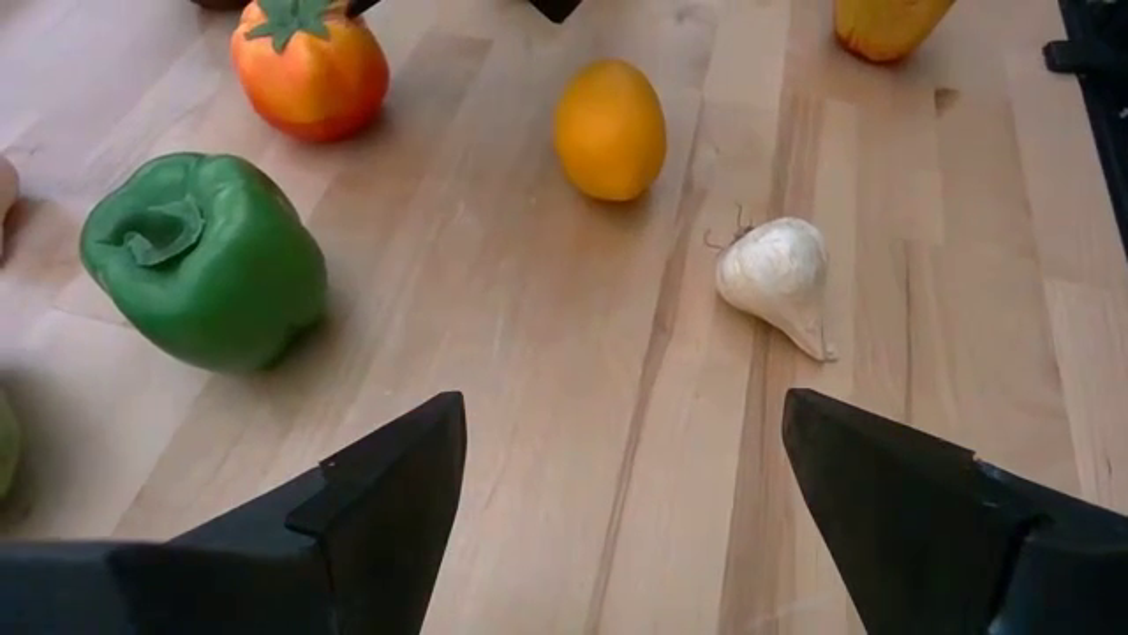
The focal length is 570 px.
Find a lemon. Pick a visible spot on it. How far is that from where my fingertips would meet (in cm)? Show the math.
Where the fingertips would meet: pixel (621, 423), depth ≈ 11.0 cm
Lemon: pixel (608, 126), depth ≈ 26.8 cm
Forward = object depth - fingertip depth = 26.8 - 11.0 = 15.8 cm
Right of the fingertips ≈ 0.9 cm
Down from the fingertips ≈ -11.2 cm
Distance = sqrt(forward^2 + right^2 + down^2) = sqrt(15.8^2 + 0.9^2 + (-11.2)^2) = 19.4 cm
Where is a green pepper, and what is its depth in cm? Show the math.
Pixel: (198, 246)
Opposite edges: (136, 326), (284, 198)
Apparent size = sqrt((284 - 136)^2 + (326 - 198)^2) = 196 px
True size ≈ 6.9 cm
Depth = focal length * true size / apparent size = 570 * 6.9 / 196 = 20.1 cm
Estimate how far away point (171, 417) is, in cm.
24.4
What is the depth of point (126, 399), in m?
0.248
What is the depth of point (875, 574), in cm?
8.0
